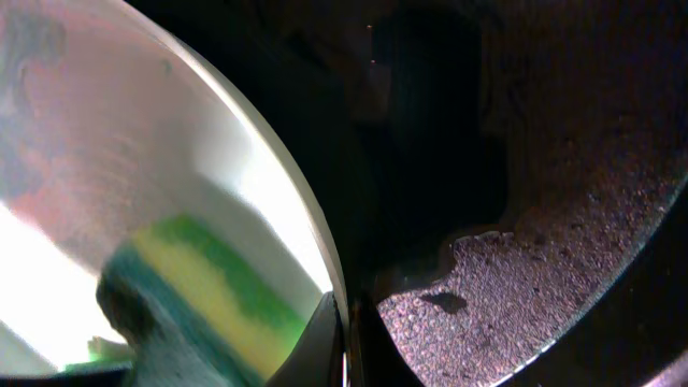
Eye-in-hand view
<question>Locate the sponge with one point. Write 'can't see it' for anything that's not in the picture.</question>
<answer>(205,290)</answer>
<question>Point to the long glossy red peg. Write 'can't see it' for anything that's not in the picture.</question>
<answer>can't see it</answer>
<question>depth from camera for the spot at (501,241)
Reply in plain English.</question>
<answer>The distance from the camera to the spot at (501,241) is 9.6 cm.</answer>
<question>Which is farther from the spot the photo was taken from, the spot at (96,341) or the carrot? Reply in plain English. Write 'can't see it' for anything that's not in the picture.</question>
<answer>can't see it</answer>
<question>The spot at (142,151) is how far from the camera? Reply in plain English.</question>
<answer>The estimated depth of the spot at (142,151) from the camera is 11.9 cm.</answer>
